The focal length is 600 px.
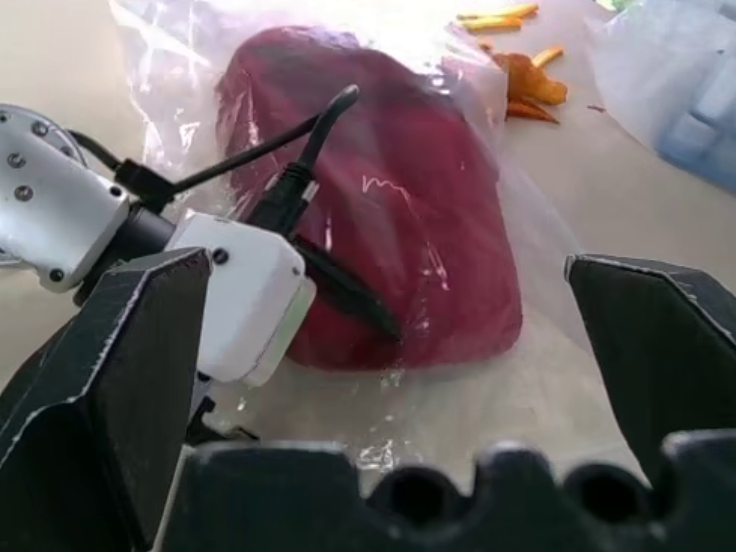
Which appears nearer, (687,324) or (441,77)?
(687,324)

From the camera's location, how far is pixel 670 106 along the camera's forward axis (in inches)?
17.06

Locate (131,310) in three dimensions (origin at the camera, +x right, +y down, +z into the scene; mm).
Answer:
(-27, 4, 68)

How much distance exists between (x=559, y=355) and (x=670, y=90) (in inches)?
9.99

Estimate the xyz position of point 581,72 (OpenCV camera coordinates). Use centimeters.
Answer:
(19.0, -18.0, 52.0)

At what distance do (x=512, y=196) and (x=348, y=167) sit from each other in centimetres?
13.5

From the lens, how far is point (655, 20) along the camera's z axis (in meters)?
0.430

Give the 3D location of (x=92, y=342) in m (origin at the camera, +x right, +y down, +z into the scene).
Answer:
(-0.029, 0.007, 0.063)

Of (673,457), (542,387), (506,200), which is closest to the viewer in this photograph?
(673,457)

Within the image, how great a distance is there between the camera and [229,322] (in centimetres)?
17.3

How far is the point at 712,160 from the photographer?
43.6cm

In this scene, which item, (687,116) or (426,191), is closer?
(426,191)

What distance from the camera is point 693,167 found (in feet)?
1.468

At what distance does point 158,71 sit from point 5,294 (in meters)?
0.178

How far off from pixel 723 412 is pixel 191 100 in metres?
0.347

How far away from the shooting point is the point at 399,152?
0.310 meters

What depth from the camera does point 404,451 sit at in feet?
0.823

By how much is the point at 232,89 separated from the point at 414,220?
0.428 ft

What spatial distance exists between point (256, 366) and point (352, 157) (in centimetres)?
14.9

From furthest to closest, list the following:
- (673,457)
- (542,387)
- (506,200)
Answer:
(506,200), (542,387), (673,457)

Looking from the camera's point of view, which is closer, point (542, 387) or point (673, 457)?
point (673, 457)

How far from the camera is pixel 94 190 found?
0.674 feet

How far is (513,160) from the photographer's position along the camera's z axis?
1.357ft
